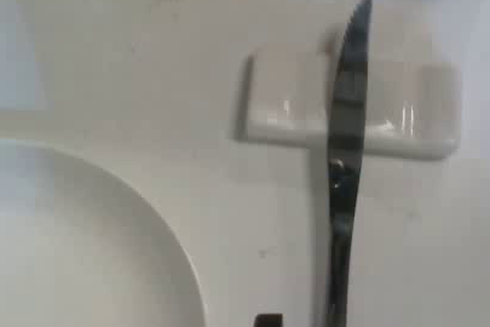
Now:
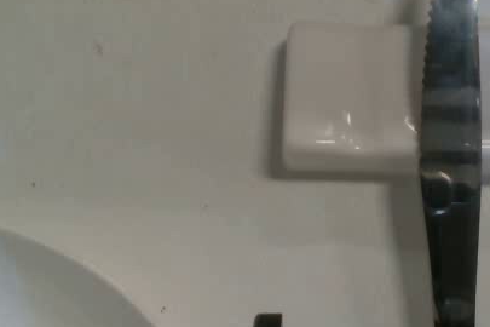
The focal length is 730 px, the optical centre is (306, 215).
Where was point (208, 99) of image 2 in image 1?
[201, 88]
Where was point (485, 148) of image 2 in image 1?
[367, 132]
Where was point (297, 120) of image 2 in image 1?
[256, 107]
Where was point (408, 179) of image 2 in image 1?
[320, 149]
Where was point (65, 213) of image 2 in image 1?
[107, 152]
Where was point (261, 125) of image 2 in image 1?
[233, 107]
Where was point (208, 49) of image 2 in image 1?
[203, 56]
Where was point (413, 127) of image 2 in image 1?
[326, 117]
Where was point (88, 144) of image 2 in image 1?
[123, 110]
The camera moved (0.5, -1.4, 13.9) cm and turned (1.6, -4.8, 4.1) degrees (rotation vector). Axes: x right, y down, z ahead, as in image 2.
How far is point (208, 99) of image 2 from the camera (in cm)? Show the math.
Same point in image 1: (201, 88)
Lens distortion: small
Without the rotation = (201, 88) rotated by (-1.6, 4.8, -4.1) degrees = (255, 115)
Disparity in x = 255 - 208 = 47 px
Pixels from centre = 255 - 306 = -51 px
Depth = (focal length × move right - pixels from centre × move ahead) / disparity = (730 × 0.5 - (-51) × 13.9) / 47 = (365 - (-708.9)) / 47 = 1073.9 / 47 = 22.8 cm
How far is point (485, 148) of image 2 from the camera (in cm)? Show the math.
Same point in image 1: (367, 132)
Lens distortion: small
Without the rotation = (367, 132) rotated by (-1.6, 4.8, -4.1) degrees = (423, 145)
Disparity in x = 423 - 485 = -62 px
Pixels from centre = 423 - 306 = 117 px
Depth = (focal length × move right - pixels from centre × move ahead) / disparity = (730 × 0.5 - 117 × 13.9) / (-62) = (365 - 1626.3) / (-62) = -1261.3 / (-62) = 20.3 cm
